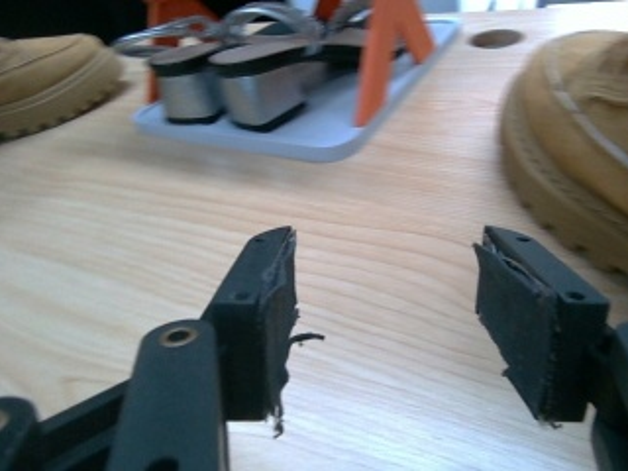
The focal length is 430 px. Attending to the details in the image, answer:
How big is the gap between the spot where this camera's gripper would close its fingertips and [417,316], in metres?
0.086

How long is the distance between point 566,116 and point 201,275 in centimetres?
19.8

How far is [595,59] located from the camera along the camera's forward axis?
0.556 ft

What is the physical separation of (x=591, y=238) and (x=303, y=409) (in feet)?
0.466

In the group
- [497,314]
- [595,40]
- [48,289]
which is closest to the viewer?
[497,314]

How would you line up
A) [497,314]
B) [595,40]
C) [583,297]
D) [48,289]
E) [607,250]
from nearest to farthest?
1. [583,297]
2. [497,314]
3. [607,250]
4. [595,40]
5. [48,289]

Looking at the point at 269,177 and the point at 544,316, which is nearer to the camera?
the point at 544,316

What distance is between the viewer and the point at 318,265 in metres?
0.226

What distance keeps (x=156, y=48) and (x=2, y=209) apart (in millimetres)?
178

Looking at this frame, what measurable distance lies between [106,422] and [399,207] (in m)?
0.201

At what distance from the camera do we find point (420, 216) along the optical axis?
0.234 metres

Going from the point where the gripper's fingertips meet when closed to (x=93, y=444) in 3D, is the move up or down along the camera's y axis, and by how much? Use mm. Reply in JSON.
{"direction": "down", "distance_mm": 22}

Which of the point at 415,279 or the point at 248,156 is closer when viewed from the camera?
the point at 415,279

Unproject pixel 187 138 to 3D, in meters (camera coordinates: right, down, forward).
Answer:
(-0.106, -0.082, 0.369)

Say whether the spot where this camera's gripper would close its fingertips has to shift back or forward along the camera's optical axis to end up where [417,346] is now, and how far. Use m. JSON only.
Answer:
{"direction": "forward", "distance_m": 0.065}

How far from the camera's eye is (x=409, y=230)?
8.99 inches

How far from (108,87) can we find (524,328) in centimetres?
52.7

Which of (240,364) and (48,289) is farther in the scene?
(48,289)

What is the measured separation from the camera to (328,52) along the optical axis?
33.5 centimetres

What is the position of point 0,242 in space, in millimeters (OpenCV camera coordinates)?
(-219, 5, 317)

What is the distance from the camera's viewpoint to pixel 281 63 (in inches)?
12.32

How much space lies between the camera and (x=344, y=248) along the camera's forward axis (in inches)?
9.09

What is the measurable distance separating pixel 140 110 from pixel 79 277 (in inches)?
8.33

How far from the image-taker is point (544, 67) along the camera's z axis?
0.198 m

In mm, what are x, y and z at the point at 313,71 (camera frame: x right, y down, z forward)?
(0, -156, 405)

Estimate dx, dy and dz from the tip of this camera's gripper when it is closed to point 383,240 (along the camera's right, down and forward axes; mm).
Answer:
(19, -6, 117)

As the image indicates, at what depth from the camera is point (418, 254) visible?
0.214m
